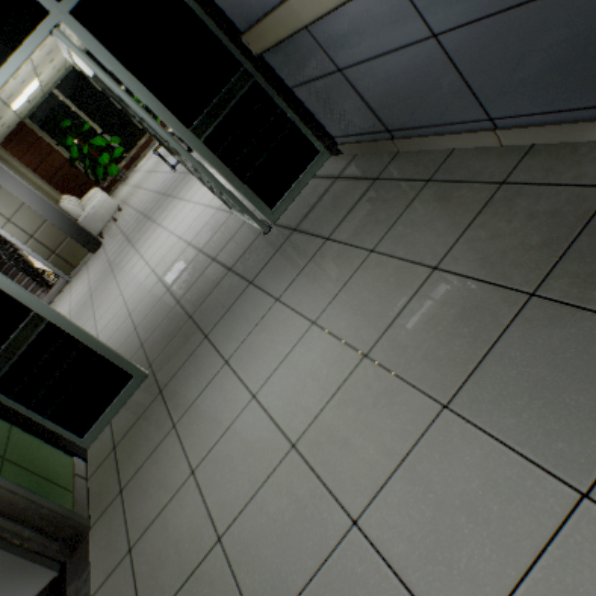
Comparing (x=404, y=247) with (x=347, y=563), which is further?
(x=404, y=247)

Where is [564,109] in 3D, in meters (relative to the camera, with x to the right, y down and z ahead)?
(1.06, -0.76, 2.01)

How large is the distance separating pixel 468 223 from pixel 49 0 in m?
2.83

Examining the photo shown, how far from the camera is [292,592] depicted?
5.51ft

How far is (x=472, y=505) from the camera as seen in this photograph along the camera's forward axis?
1459mm

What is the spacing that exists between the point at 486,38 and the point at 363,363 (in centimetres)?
140

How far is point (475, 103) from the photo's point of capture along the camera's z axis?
232 centimetres

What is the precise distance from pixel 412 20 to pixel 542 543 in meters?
2.01

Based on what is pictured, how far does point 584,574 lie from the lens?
120 centimetres

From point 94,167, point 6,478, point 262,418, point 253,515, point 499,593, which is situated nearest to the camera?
point 499,593

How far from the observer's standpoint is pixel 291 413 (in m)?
2.26

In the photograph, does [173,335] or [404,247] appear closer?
[404,247]

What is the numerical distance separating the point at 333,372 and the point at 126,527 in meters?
1.48

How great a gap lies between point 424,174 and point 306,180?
1.32m

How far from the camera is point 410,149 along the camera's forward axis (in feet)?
9.91

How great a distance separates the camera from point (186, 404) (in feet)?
9.86

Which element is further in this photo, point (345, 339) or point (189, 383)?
point (189, 383)

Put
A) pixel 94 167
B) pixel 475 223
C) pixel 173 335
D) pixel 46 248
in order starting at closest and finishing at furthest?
pixel 475 223
pixel 173 335
pixel 46 248
pixel 94 167

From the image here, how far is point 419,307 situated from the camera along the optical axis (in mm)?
2117

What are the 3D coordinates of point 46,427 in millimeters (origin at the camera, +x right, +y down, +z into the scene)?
(-1861, 947, 3458)

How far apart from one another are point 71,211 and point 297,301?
9.13m

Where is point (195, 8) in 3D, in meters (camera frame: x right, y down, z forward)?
(-0.71, -1.99, 3.22)

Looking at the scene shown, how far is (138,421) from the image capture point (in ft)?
10.9
